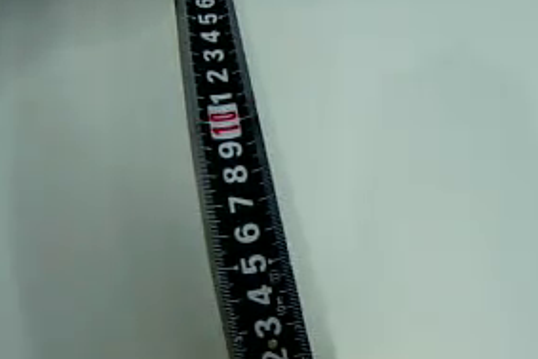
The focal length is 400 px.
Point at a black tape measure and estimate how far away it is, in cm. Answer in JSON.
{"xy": [246, 245], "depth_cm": 12.3}
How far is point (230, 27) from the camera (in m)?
0.14
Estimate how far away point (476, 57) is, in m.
0.15
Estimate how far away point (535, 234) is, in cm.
13.5
